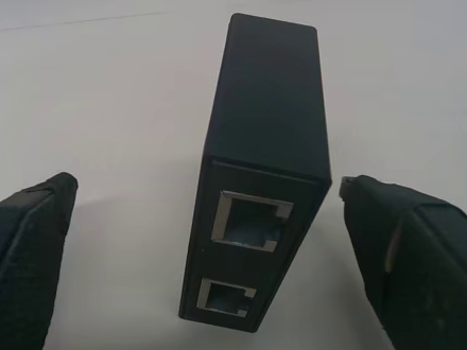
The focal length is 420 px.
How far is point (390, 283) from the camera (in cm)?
7.6
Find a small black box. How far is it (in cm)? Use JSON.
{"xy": [259, 185], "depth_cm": 7.5}
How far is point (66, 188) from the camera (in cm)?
9.8
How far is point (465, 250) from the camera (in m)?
0.062
